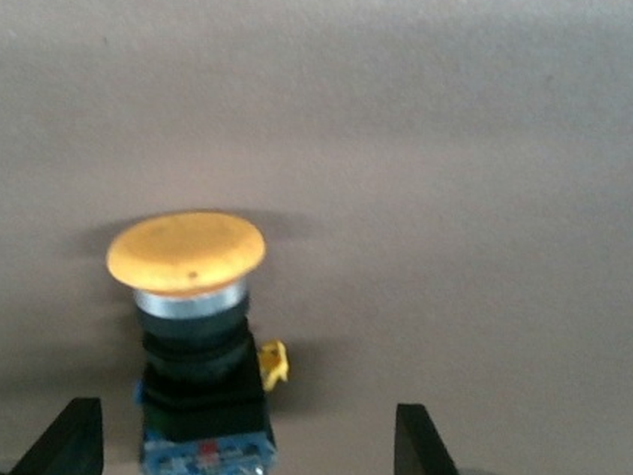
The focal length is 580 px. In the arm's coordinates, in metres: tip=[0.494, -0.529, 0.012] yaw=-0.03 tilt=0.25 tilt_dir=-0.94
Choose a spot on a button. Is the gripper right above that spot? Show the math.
Button: at (192, 330)
Going straight down, the gripper lands at: (248, 443)
Error right in the image ≈ -0.013 m
Error up in the image ≈ 0.041 m
Image right, in the arm's axes = (cos(yaw), sin(yaw)) = (cos(-0.03), sin(-0.03)) = (1.000, -0.030)
Image up, in the arm's axes = (-sin(yaw), cos(yaw)) = (0.030, 1.000)
Move = error right × image right + error up × image up = -0.013 × (1.000, -0.030) + 0.041 × (0.030, 1.000) = (-0.012, 0.041) m
Target = tip + move = (0.494, -0.529) + (-0.012, 0.041) = (0.482, -0.488) m
Length of the move = √((-0.012)² + 0.041²) = 0.043 m
Lined up (within 0.02 m)? 0.043 ≥ 0.02, so no
